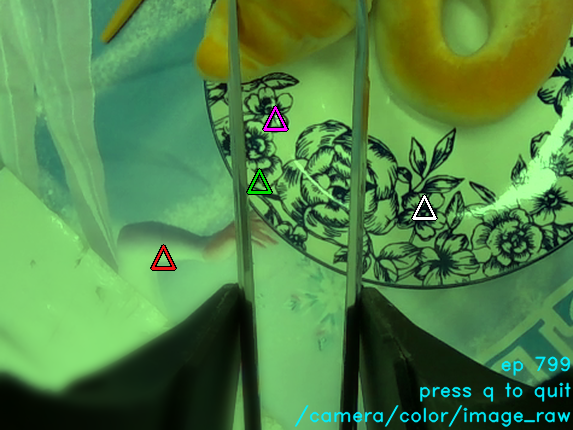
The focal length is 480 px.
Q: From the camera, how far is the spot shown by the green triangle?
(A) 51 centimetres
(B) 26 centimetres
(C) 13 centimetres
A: (B)
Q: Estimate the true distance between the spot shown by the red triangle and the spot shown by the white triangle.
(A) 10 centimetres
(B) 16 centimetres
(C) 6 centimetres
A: (B)
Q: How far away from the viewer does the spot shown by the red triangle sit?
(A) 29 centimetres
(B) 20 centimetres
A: (A)
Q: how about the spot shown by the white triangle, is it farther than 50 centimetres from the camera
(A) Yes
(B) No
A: (B)
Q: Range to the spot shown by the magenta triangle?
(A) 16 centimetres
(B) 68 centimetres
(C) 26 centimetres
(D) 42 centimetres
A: (C)
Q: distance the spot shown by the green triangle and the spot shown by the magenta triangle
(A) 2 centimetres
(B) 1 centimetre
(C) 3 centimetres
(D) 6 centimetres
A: (C)
